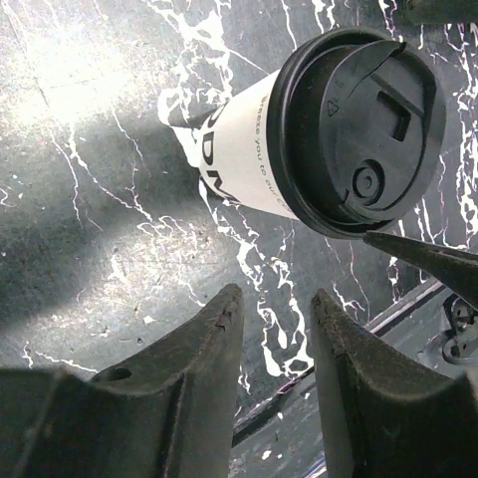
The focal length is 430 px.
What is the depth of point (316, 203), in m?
0.173
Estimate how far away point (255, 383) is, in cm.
30.0
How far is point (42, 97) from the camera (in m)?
0.210
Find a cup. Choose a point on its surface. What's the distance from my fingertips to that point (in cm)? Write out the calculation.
Where the fingertips would meet: at (275, 294), depth: about 14.9 cm
Cup: at (320, 144), depth: about 15.6 cm
Forward = object depth - fingertip depth = 15.6 - 14.9 = 0.7 cm
Right of the fingertips: about 1.6 cm
Down from the fingertips: about -5.3 cm
Total distance = sqrt(forward^2 + right^2 + down^2) = sqrt(0.7^2 + 1.6^2 + (-5.3)^2) = 5.6 cm
